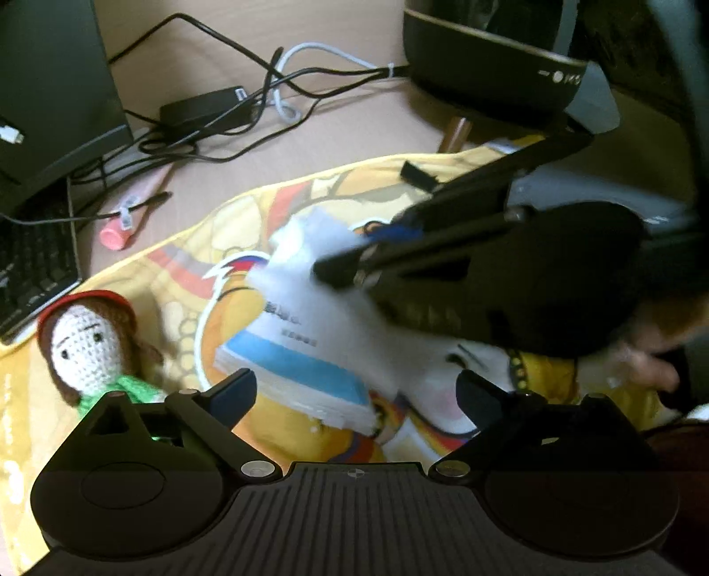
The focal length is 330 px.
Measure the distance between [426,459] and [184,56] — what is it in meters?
0.46

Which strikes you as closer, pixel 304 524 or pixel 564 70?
pixel 304 524

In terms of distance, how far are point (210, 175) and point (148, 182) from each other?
67 millimetres

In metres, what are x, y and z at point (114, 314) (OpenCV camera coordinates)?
(-0.149, 0.014, 0.166)

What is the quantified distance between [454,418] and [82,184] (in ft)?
1.45

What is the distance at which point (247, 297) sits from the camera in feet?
0.75

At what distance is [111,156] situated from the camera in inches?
11.42

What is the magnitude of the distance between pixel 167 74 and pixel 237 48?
130 millimetres

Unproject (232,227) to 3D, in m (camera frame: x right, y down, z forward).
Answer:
(-0.101, -0.054, 0.259)

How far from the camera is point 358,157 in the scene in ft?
1.05

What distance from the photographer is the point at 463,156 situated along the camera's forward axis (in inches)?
12.17

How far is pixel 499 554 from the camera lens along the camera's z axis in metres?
0.04

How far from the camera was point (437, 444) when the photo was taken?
177mm

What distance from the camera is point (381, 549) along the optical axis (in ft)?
0.12

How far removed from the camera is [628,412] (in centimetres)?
17.6

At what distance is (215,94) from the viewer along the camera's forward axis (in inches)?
13.03

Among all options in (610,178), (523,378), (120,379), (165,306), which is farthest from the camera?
(165,306)

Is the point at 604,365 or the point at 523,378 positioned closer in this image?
the point at 604,365

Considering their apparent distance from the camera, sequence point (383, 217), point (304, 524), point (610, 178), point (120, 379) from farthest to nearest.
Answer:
point (383, 217) > point (120, 379) > point (610, 178) > point (304, 524)

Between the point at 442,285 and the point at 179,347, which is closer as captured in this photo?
the point at 442,285

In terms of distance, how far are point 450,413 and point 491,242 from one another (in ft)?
0.46

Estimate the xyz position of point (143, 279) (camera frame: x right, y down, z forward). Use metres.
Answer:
(-0.173, -0.010, 0.233)

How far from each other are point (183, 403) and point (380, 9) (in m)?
0.48
